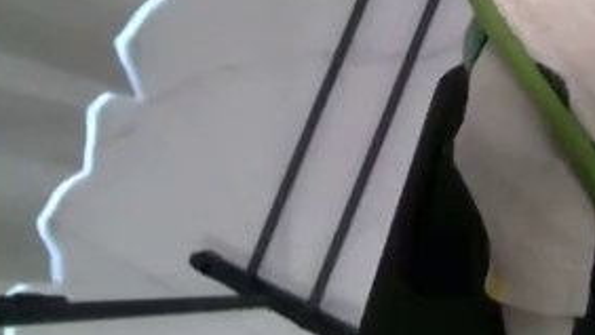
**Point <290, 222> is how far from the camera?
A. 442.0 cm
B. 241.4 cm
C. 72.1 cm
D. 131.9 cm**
D

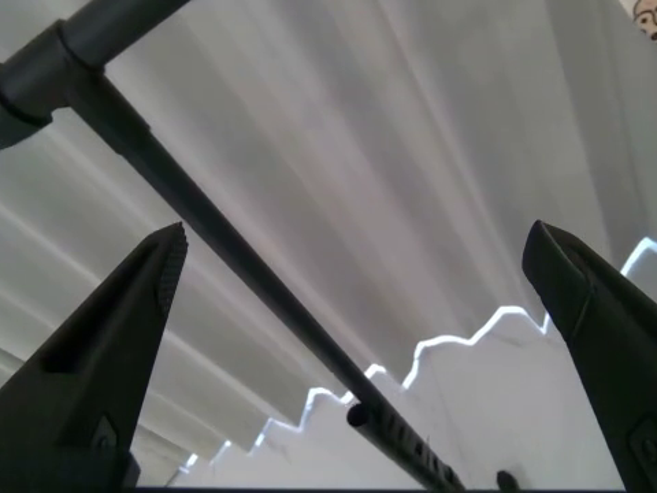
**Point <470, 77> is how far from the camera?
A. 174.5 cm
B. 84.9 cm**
B

